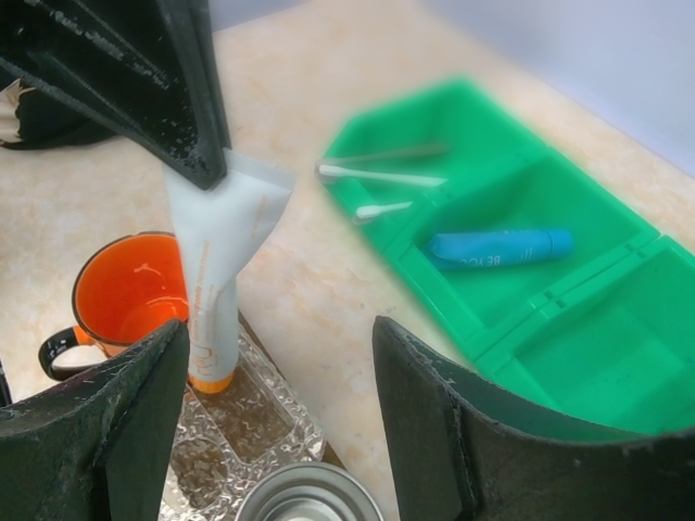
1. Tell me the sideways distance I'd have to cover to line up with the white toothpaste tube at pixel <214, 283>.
left by 2.8 cm
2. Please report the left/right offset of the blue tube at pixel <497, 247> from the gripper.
right by 18.9 cm
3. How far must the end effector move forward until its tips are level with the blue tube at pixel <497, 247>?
20.4 cm
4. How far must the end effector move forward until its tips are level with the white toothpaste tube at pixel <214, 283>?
3.6 cm
